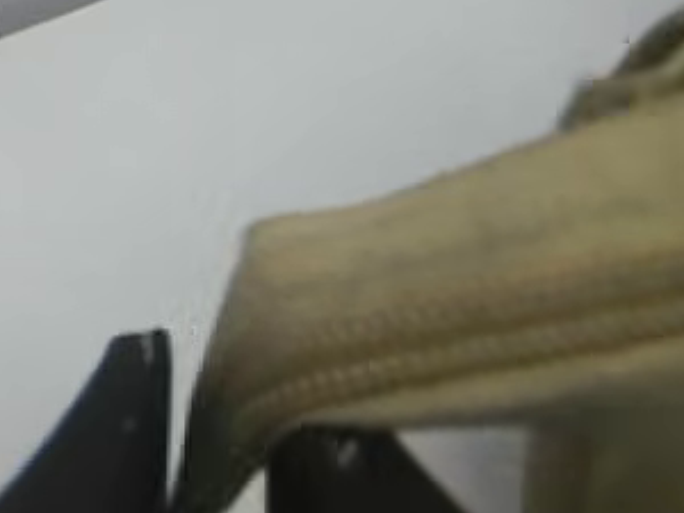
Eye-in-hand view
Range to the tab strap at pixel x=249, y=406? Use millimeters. 98 millimeters
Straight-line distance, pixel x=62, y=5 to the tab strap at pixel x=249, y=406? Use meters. 0.407 meters
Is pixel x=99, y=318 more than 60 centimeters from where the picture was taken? no
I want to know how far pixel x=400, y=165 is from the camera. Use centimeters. 38.6 centimeters
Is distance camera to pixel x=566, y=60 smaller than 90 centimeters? yes
